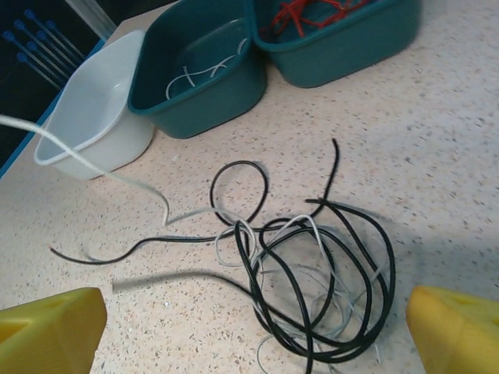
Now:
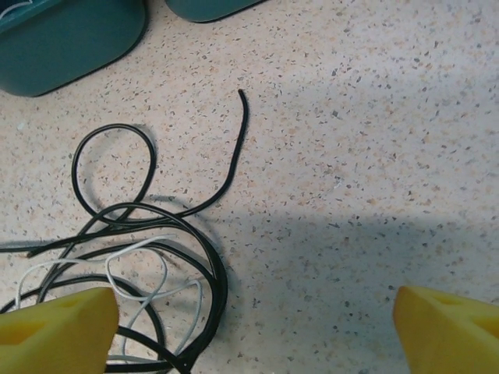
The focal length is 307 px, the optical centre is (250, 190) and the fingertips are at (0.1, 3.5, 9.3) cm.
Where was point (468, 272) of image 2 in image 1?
out of view
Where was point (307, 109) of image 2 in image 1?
[385, 155]
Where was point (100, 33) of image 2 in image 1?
[235, 97]
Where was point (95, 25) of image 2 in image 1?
[233, 93]
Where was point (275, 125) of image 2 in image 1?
[359, 166]
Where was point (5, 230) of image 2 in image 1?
[163, 227]
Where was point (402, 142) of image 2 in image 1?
[462, 184]
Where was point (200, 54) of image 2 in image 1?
[304, 111]
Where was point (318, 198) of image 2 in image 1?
[389, 221]
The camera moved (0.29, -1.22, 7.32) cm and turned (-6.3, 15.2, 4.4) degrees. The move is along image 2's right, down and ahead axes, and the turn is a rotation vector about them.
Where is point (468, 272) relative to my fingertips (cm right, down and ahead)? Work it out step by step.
In image 1: out of view, so can't triangulate
Depth ≈ 13.2 cm
Right of the camera = (x - centre x) * depth / focal length = (468 - 250) * 13.2 / 307 = 9.4 cm
Down from the camera = (y - centre y) * depth / focal length = (272 - 190) * 13.2 / 307 = 3.5 cm
From the fingertips = (right, down, depth) - fingertips = (9.4, 3.5, 13.2) - (0.1, 3.5, 9.3) = (9.3, 0.0, 3.9) cm
Between the fingers? no
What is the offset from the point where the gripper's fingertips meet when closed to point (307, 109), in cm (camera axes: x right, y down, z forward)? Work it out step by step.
In image 1: (385, 155)
Lens distortion: small
With the camera's turn undone = (385, 155) rotated by (6.3, -15.2, -4.4) degrees = (294, 117)
Disparity in x = 294 - 307 = -13 px
Pixels from centre = 294 - 250 = 44 px
Depth = (focal length * move right - pixels from centre * move ahead) / disparity = (307 * 0.29 - 44 * 7.32) / (-13) = (89.03 - 322.08) / (-13) = -233.05 / (-13) = 17.9 cm
Right of the camera = (x - centre x) * depth / focal length = (307 - 250) * 17.9 / 307 = 3.3 cm
Down from the camera = (y - centre y) * depth / focal length = (109 - 190) * 17.9 / 307 = -4.7 cm
From the fingertips = (right, down, depth) - fingertips = (3.3, -4.7, 17.9) - (0.1, 3.5, 9.3) = (3.2, -8.2, 8.6) cm
Between the fingers? no
